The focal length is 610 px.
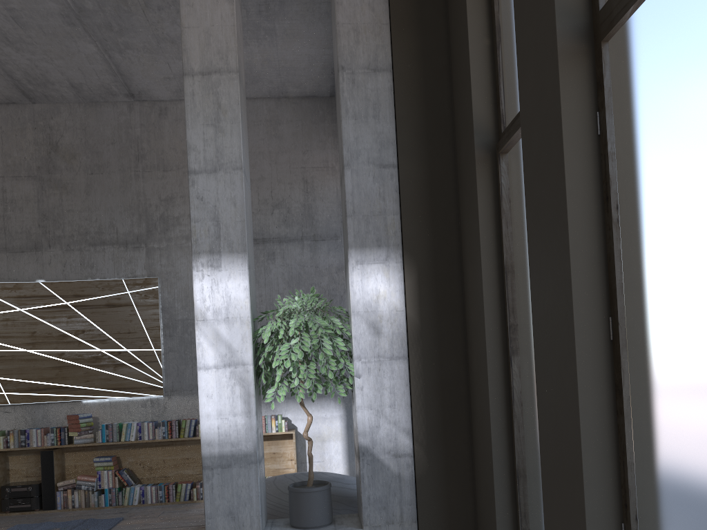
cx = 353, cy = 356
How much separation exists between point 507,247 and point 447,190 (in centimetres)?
83

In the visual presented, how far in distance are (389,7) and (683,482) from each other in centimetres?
398

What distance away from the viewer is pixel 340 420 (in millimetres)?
7872

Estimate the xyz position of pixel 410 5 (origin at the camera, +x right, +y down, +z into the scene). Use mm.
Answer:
(430, -2643, 4566)

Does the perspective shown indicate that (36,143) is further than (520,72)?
Yes

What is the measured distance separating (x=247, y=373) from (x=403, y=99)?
7.73ft

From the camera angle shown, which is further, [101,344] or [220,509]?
[101,344]

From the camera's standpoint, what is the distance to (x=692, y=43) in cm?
208

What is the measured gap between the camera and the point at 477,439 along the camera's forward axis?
4.38 m

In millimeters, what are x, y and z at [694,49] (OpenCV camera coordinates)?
(1168, -1052, 2076)

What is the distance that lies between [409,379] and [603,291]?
2010mm

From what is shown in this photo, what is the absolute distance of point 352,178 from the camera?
4.51 m

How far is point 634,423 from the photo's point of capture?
2.59m

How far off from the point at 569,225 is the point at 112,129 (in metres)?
6.89

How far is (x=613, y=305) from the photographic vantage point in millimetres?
2655

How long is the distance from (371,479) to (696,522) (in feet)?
8.37

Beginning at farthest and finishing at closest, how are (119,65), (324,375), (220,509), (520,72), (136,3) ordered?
(119,65) > (136,3) > (324,375) > (220,509) > (520,72)

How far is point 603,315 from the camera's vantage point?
2681mm

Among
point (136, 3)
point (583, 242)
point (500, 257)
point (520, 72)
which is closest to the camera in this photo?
point (583, 242)

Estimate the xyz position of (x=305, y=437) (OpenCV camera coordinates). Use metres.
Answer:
(-0.37, 0.63, 4.65)

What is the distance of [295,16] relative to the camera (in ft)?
20.0

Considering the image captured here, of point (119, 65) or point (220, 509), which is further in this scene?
point (119, 65)

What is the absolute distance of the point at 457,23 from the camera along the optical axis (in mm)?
4328
